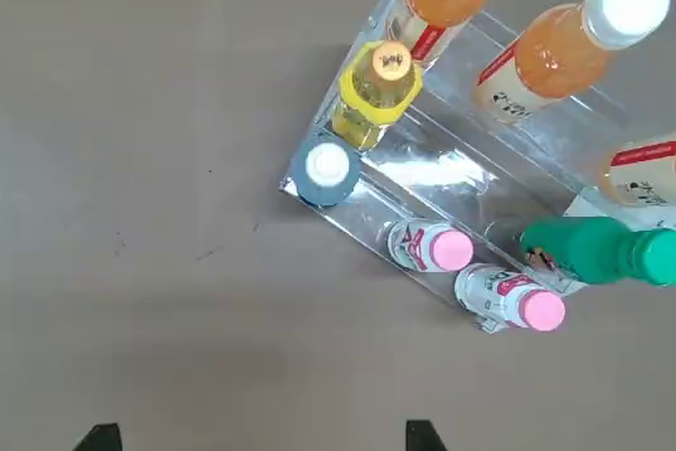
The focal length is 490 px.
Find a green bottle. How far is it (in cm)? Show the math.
Position in the image: (593, 248)
Endpoints: (607, 283), (608, 217)
Size in the image = sqrt((608 - 607)**2 + (283 - 217)**2) = 66 px
Actual size ~ 6.0 cm
Distance = focal length * actual size / size in the image = 490 * 6.0 / 66 = 44.5 cm
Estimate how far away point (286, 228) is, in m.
0.673
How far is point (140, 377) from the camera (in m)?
0.692
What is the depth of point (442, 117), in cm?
55.1
